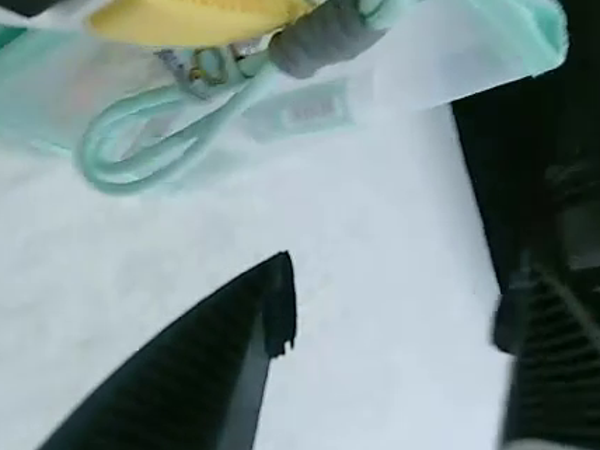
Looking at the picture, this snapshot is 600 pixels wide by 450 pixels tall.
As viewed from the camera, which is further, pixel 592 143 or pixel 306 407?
pixel 592 143

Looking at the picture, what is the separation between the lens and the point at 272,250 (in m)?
0.368

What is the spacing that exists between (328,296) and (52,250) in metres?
0.163

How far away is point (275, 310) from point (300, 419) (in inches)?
9.85

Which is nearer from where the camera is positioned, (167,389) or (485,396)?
(167,389)

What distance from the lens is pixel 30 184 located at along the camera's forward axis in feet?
0.951

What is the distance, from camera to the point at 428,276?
1.498 feet

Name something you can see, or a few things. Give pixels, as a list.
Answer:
- grey toggle [320,28]

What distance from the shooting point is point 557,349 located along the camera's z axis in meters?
0.098

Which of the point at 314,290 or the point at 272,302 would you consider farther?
the point at 314,290

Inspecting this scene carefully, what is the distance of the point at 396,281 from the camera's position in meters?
0.432

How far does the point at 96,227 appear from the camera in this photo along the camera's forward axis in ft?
0.999

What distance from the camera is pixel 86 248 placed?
0.983ft

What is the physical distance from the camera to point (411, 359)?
1.396 ft

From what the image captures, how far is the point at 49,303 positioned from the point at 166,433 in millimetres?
213

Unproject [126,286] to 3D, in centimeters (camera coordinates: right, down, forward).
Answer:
(-8.1, 2.9, 30.8)

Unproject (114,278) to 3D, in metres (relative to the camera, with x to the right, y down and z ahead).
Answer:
(-0.086, 0.025, 0.305)

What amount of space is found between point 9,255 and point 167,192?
0.266 feet
